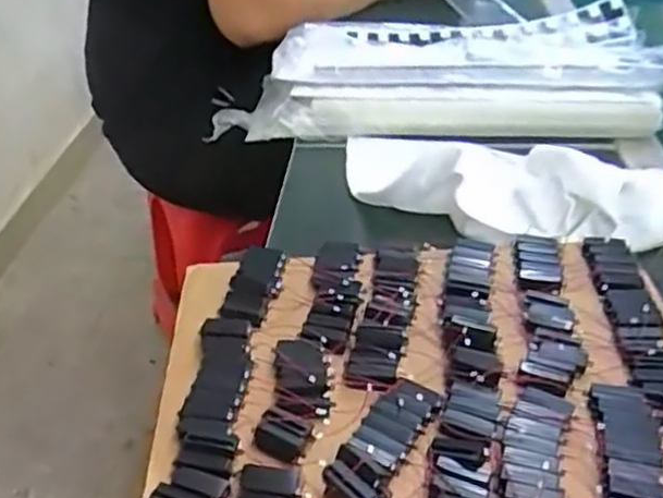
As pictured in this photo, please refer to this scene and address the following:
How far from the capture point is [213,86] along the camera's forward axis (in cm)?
101.2

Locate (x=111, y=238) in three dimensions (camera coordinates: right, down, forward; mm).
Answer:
(-562, -27, 1859)

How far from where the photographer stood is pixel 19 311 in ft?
5.236

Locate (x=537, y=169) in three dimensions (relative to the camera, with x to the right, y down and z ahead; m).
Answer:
(0.156, -0.060, 0.556)

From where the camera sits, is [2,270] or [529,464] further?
[2,270]

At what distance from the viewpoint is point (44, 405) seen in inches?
54.07

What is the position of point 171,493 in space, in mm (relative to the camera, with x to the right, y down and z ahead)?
(-77, 118, 345)

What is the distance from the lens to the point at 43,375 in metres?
1.425

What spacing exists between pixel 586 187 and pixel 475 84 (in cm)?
19.9

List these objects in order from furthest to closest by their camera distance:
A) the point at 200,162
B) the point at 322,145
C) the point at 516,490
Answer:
the point at 200,162 → the point at 322,145 → the point at 516,490

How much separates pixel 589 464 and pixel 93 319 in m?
1.376

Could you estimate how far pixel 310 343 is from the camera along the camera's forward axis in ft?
1.402

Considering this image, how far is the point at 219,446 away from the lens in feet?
1.201

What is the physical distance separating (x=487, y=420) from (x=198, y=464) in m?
0.151

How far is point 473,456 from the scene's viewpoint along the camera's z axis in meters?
0.355

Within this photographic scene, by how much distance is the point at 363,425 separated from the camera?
37.6 cm

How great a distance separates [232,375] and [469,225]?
0.741 feet

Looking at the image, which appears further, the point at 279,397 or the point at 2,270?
the point at 2,270

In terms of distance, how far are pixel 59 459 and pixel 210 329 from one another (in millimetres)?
1009

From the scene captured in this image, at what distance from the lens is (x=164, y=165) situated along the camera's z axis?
3.684 feet

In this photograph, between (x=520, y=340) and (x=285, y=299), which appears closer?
(x=520, y=340)

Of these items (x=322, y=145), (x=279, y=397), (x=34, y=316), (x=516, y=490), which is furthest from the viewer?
(x=34, y=316)

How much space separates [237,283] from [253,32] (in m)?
0.601
